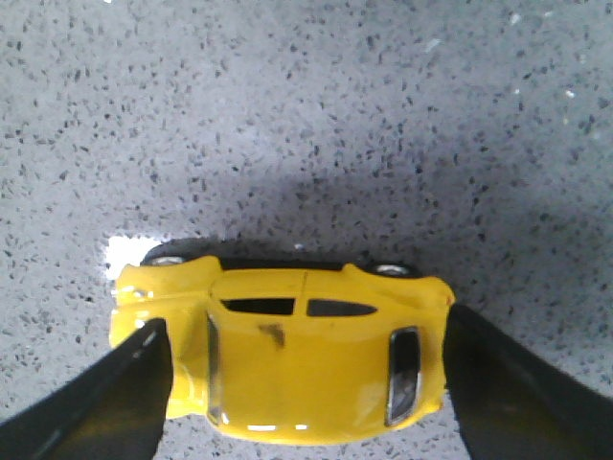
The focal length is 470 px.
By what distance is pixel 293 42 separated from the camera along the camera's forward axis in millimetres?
142

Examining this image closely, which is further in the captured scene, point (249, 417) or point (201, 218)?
point (201, 218)

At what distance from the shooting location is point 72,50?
0.15 m

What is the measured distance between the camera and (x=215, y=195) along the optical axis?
0.493 ft

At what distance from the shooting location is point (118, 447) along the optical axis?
0.08 metres

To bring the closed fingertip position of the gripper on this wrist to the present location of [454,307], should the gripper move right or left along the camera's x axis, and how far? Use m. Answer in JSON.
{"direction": "right", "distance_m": 0.034}

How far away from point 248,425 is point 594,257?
11.5 centimetres

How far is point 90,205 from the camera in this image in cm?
15.3

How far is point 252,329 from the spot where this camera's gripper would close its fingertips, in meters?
0.02

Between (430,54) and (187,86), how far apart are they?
0.243ft

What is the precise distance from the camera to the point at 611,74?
139mm

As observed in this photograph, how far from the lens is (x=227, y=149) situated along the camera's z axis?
14.8 centimetres

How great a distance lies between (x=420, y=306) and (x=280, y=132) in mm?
66

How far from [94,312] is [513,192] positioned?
0.460 ft

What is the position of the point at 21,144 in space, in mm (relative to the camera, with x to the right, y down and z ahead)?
(-89, -24, 151)

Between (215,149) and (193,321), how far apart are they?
54 mm

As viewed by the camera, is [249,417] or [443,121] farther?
[443,121]

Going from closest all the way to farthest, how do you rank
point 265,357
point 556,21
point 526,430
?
point 526,430
point 265,357
point 556,21

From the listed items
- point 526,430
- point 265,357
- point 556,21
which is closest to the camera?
point 526,430

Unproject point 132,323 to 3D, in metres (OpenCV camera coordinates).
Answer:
(-0.047, 0.029, 0.132)

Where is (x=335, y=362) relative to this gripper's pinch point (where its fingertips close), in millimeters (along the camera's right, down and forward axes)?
(5, 4, 1)

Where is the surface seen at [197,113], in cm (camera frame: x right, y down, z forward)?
(-3.3, -3.3, 14.7)

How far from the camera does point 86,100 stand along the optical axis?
14.8 cm

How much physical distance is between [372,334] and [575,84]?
95mm

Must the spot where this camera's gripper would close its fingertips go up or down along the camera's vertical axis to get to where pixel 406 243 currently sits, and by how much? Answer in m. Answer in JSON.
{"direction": "up", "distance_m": 0.024}

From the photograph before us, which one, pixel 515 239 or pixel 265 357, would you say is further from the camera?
pixel 515 239

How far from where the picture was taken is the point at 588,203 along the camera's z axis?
0.14 metres
